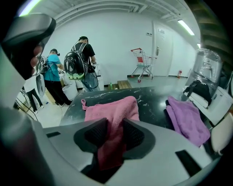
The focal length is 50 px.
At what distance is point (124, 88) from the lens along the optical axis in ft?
5.04

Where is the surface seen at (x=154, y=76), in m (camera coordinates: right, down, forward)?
(1.519, -0.580, 1.864)

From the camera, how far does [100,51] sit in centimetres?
135.8

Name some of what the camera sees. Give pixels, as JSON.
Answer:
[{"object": "pink cloth", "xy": [112, 109]}]

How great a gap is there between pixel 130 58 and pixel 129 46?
1.196ft

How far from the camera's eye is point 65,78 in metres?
1.33

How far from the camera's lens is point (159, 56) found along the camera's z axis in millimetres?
1489

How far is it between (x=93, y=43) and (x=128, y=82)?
1614 millimetres

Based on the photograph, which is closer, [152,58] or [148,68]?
[152,58]

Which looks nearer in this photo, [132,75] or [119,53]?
[119,53]

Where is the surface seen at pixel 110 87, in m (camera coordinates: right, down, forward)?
(-0.151, -0.129, 1.672)

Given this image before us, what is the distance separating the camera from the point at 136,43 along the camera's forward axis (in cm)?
127.5

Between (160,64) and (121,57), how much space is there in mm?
1518

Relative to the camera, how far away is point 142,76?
6.135 ft

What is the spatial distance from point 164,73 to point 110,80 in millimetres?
2279

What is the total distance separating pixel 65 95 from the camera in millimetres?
1187

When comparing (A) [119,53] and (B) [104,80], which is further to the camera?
(B) [104,80]

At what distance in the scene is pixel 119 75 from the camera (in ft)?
6.01
